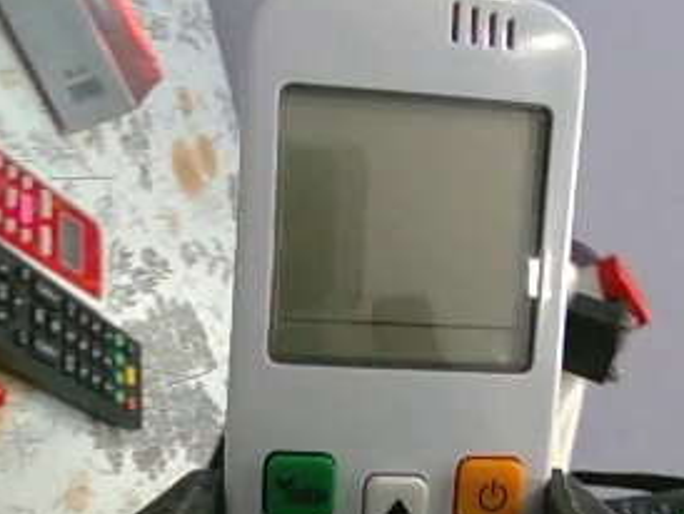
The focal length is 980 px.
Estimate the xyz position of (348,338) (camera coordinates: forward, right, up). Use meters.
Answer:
(0.129, 0.001, -0.011)

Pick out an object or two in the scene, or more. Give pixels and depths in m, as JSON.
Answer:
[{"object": "black remote", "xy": [1, 300], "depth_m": 0.396}]

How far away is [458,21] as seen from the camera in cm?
13.0

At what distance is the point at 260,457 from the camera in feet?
0.421

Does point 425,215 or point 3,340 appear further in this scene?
point 3,340

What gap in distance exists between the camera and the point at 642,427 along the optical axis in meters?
0.724

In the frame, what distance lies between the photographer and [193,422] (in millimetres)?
566

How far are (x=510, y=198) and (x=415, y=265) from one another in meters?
0.015

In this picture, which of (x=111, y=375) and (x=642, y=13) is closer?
(x=111, y=375)

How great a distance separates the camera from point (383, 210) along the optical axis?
13.0 centimetres

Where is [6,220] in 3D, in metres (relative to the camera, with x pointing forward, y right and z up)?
(0.423, -0.141, 0.014)

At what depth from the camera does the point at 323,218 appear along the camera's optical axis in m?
0.130

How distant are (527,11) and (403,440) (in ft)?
0.192

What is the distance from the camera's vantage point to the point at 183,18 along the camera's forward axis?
719 mm

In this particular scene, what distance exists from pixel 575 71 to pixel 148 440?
42.4cm

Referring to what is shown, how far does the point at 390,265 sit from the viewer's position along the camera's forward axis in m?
0.130

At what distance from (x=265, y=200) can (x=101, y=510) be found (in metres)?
0.367

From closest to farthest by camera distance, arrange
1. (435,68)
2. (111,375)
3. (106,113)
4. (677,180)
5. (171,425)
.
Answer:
(435,68) → (111,375) → (106,113) → (171,425) → (677,180)
